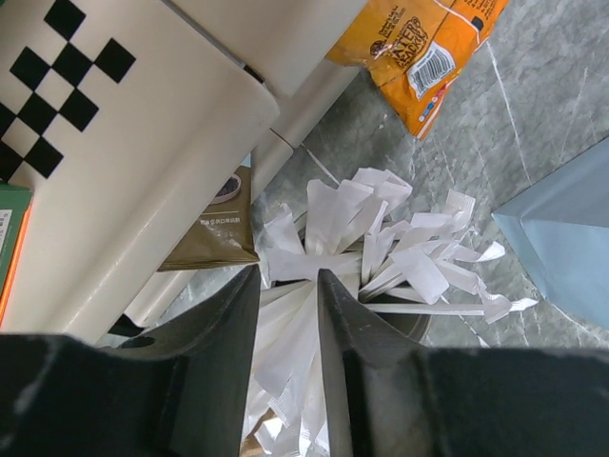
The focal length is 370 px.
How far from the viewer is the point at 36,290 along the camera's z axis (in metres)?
0.15

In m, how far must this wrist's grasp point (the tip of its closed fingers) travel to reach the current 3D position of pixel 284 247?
0.02

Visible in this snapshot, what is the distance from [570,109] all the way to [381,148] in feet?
0.63

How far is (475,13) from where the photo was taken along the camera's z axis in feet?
0.99

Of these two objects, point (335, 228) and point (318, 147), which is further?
point (318, 147)

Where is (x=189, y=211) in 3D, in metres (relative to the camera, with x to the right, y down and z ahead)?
(-0.048, -0.008, 0.159)

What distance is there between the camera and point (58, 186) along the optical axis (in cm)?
15.0

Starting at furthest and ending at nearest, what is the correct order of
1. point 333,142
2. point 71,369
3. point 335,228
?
point 333,142 > point 335,228 > point 71,369

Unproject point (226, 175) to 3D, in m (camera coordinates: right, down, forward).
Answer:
(-0.033, -0.024, 0.162)

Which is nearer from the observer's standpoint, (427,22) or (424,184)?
(427,22)

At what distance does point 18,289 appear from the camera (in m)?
0.15

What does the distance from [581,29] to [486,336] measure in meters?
0.32

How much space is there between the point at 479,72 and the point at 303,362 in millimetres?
333

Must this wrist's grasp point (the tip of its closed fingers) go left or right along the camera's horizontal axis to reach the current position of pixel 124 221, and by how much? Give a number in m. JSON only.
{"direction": "left", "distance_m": 0.067}

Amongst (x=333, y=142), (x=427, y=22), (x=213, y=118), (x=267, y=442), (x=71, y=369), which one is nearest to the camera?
(x=71, y=369)

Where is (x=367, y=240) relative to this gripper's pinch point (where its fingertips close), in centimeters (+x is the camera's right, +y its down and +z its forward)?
(3.5, -1.3, 1.9)

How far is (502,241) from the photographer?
38.2 cm

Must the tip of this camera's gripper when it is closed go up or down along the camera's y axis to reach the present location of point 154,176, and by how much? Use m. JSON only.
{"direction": "up", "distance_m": 0.039}

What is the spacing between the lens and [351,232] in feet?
0.56

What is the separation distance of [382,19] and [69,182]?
248 millimetres

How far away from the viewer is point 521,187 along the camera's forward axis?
1.232 feet

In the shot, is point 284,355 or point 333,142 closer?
point 284,355

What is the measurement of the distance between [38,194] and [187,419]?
0.442 feet

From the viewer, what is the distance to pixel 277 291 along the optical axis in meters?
0.19

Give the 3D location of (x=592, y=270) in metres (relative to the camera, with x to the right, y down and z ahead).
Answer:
(0.213, 0.029, 0.272)

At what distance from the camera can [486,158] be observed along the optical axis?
0.37 metres

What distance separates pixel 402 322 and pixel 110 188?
175 millimetres
